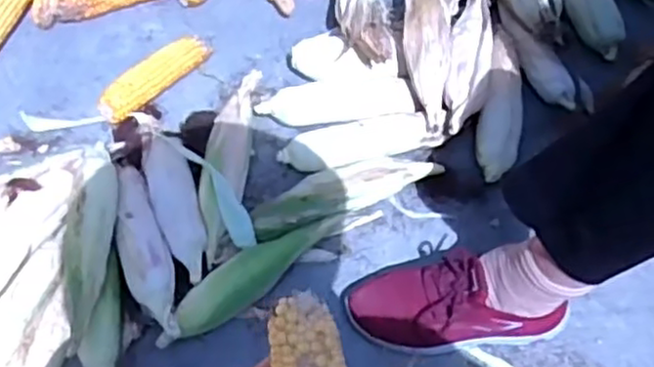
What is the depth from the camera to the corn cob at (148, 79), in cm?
94.8
